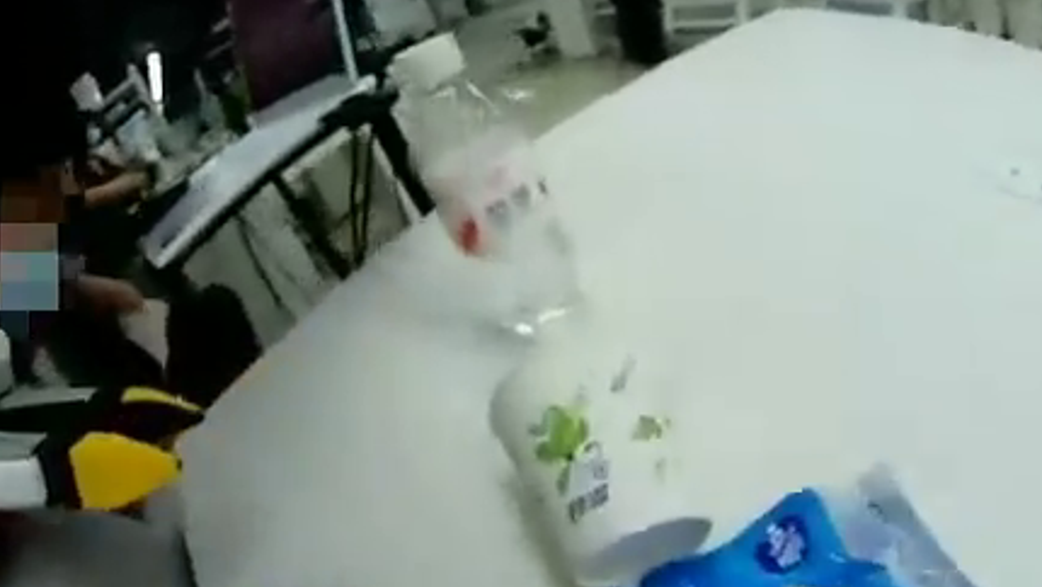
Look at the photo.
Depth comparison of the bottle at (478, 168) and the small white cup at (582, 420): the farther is the bottle.
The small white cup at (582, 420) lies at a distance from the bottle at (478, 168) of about 5 inches.
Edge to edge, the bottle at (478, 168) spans 2 inches.
